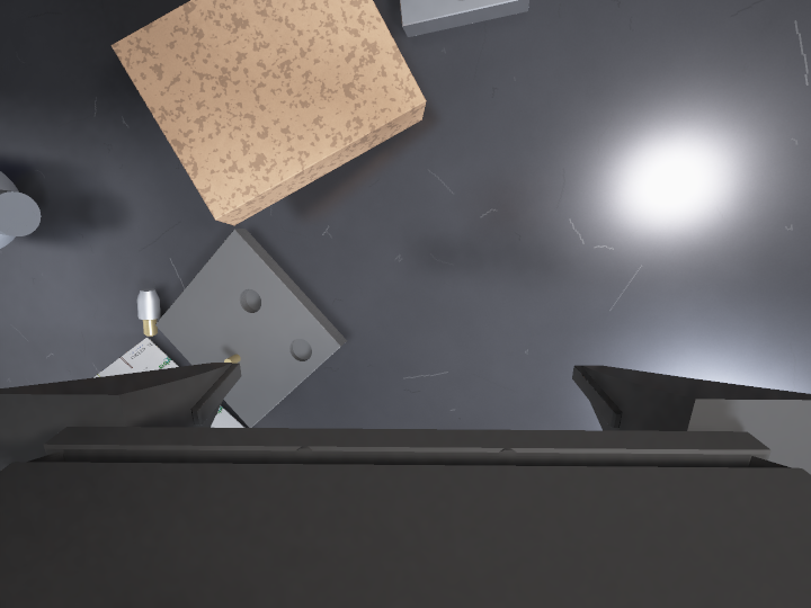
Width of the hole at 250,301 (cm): 1.7
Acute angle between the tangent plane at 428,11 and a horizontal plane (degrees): 0
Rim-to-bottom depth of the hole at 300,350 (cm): 0.4
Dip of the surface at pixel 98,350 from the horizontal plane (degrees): 0
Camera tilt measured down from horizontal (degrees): 71
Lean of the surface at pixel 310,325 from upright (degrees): 90
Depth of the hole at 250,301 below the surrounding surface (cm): 0.7
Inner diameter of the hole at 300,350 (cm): 1.6
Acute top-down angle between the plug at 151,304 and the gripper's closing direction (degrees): 85
